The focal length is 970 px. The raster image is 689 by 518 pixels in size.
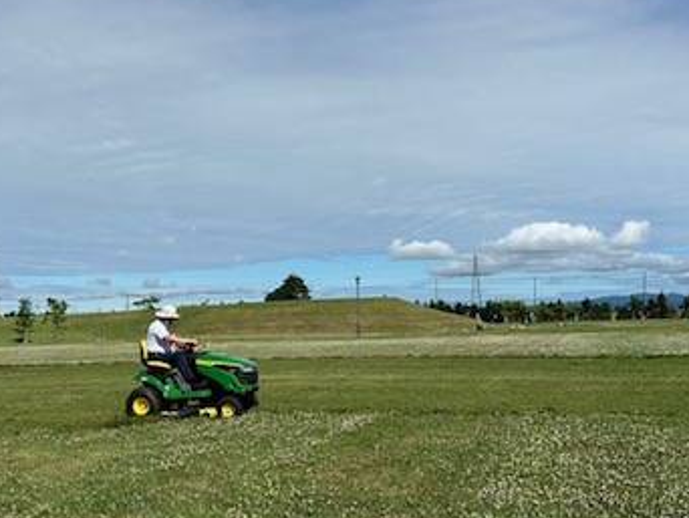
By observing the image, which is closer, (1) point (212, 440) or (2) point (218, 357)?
(1) point (212, 440)

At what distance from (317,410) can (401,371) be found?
15730mm

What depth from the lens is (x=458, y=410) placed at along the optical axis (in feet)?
80.7

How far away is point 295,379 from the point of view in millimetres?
36938

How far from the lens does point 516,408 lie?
25.1 meters

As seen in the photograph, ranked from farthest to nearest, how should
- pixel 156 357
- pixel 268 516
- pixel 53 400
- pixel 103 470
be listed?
pixel 53 400 → pixel 156 357 → pixel 103 470 → pixel 268 516

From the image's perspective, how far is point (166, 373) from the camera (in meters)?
23.9

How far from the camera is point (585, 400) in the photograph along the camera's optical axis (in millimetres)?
27155

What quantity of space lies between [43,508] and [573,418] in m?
13.8

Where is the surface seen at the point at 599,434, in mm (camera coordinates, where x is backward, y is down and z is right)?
(-19756, 3581, 5179)

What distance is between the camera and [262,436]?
20.0 meters

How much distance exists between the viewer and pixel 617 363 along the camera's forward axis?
43.4m

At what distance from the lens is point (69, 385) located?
118 ft

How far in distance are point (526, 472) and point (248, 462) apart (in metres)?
4.73

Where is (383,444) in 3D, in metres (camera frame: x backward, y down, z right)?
(-18.63, 3.60, 0.76)

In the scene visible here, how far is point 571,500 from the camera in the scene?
42.7ft

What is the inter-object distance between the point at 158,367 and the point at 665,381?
57.7ft

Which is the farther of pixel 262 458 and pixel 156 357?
pixel 156 357

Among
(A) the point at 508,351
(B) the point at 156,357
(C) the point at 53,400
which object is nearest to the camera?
(B) the point at 156,357

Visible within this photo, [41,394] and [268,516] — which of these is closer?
[268,516]

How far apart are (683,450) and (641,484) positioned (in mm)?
3704

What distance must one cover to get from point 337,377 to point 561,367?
10408 millimetres

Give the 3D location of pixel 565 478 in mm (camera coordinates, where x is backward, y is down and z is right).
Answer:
(-14688, 3346, 3349)
